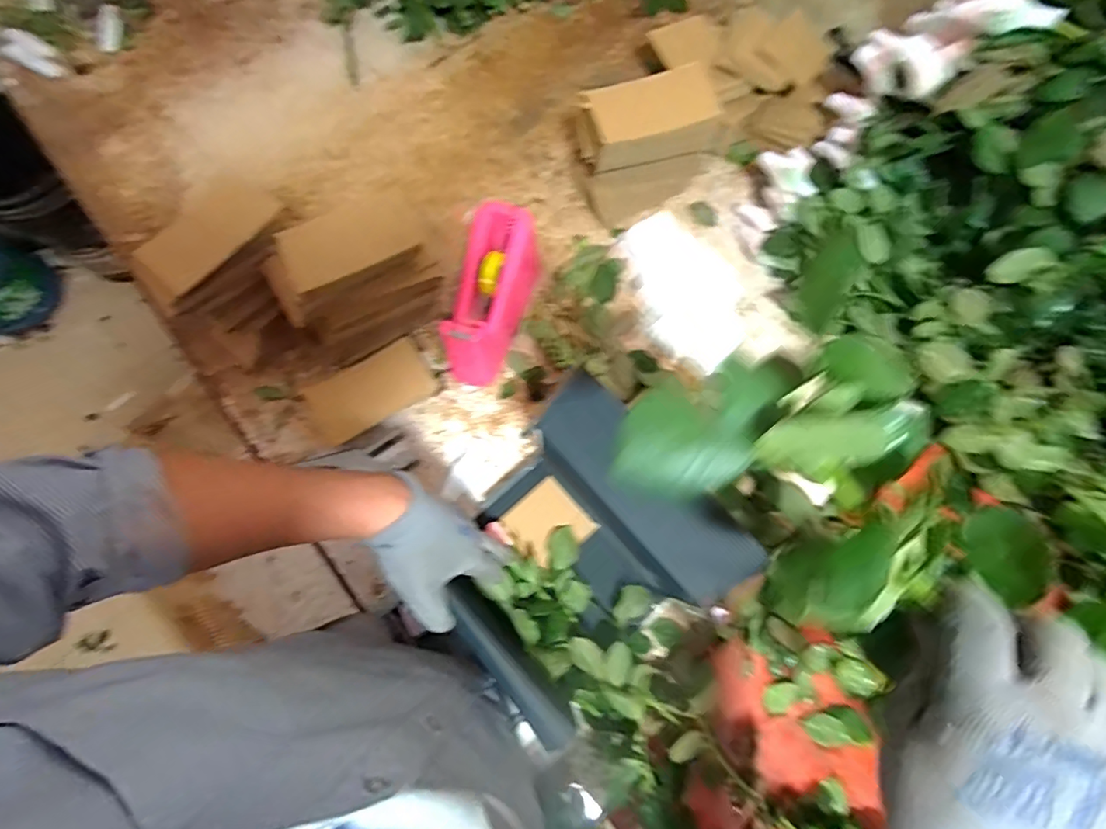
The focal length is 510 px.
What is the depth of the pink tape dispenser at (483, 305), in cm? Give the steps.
Endpoints: (517, 206), (463, 384)
Physical size ≈ 23.1 cm
Apparent size = sqrt((517 - 463)^2 + (384 - 206)^2) = 186 px
Distance from the camera = focal length * physical size / apparent size = 510 * 23.1 / 186 = 63.3 cm
